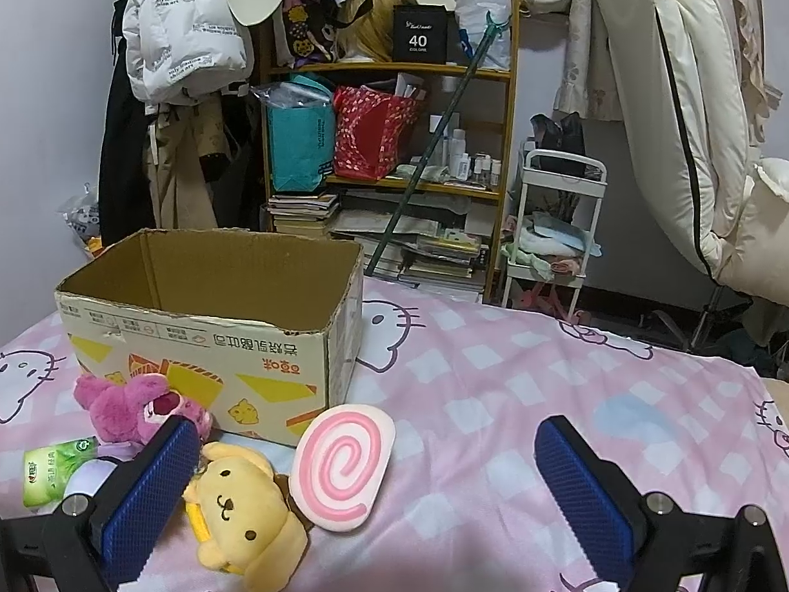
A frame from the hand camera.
### Could a parallel gripper set to 1.4 in close around the pink swirl cushion?
no

### Depth-wise, which is further back, the open box at (x=209, y=302) or the pink cat bedsheet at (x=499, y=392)?
open box

### From the camera's point of view, which is nearer: the pink bear or the yellow dog toy?
yellow dog toy

